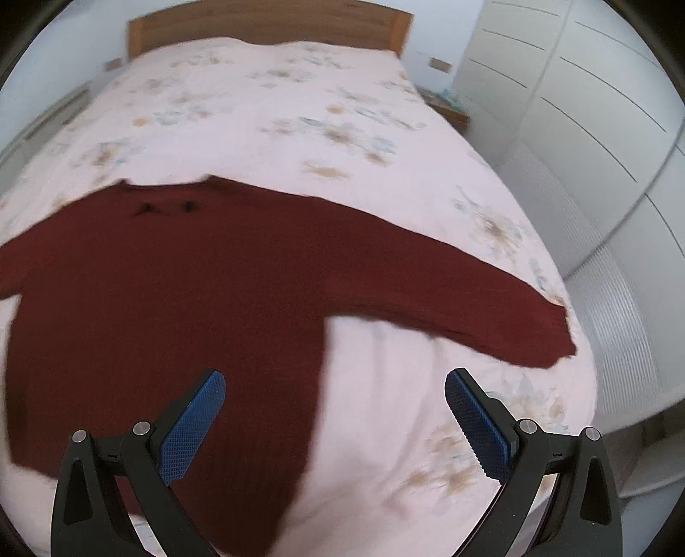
[request] What is the distance between the small bedside table at pixel x=447, y=110 and the spot at pixel x=379, y=291, measured point to point?
[reply] 1.672 m.
[request] What is the distance between the spot at pixel x=365, y=361 and the spot at pixel x=229, y=315, measured point to point?
[reply] 0.146 m.
[request] What is the distance between the spot at pixel x=263, y=506 and the spot at pixel x=343, y=269, measured point to point?
[reply] 0.264 m.
[request] What is the distance between the spot at pixel x=217, y=98 and the spot at pixel x=397, y=241, measured point to point?
[reply] 0.723 m.
[request] For this image, is the camera closer to the spot at pixel x=217, y=98 or not, when compared with the small bedside table at pixel x=447, y=110?
[reply] Yes.
